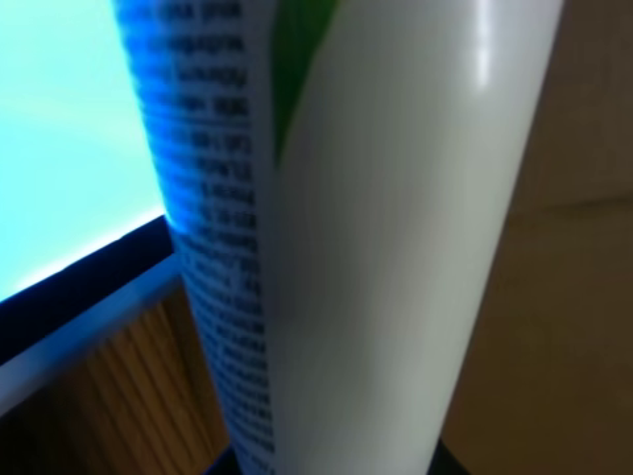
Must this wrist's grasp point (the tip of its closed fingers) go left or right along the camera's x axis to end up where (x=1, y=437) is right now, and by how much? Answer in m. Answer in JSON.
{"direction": "left", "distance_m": 0.092}

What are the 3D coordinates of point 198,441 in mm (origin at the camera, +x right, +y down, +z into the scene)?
(-57, 99, 210)

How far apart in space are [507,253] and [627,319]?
56 millimetres

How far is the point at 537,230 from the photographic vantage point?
0.163 m

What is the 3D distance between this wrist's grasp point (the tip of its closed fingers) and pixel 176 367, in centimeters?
12.9

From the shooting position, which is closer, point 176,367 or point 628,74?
point 628,74

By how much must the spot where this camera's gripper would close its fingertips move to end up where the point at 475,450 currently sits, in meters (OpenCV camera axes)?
(0.074, 0.070, 0.110)

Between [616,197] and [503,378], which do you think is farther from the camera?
[503,378]

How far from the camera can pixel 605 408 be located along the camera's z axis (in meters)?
0.182

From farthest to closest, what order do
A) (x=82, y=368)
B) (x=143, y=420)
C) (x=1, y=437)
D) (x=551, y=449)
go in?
(x=551, y=449), (x=143, y=420), (x=82, y=368), (x=1, y=437)

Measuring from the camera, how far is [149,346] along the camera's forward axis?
0.186 meters

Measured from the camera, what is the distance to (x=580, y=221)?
15.8 centimetres

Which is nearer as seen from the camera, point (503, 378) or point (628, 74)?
point (628, 74)

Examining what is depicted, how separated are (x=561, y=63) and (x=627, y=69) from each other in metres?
0.021

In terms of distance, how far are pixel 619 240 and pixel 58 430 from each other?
0.207 meters

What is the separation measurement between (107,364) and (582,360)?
19.2 centimetres

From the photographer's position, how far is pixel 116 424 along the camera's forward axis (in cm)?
16.2

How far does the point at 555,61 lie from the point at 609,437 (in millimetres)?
166

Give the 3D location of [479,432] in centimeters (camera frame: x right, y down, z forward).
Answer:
(7.8, 9.3, 20.1)

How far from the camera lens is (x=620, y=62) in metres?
0.138

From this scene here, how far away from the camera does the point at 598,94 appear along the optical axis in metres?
0.142

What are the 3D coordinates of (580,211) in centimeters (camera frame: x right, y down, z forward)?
(10.0, -1.0, 15.7)

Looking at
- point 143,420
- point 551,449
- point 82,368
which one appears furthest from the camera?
point 551,449

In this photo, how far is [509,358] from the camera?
0.604 feet

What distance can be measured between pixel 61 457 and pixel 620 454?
0.228 m

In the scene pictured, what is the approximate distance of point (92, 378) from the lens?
15.5 centimetres

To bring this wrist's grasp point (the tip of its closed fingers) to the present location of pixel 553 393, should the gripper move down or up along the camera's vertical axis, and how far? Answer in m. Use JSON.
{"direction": "down", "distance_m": 0.036}
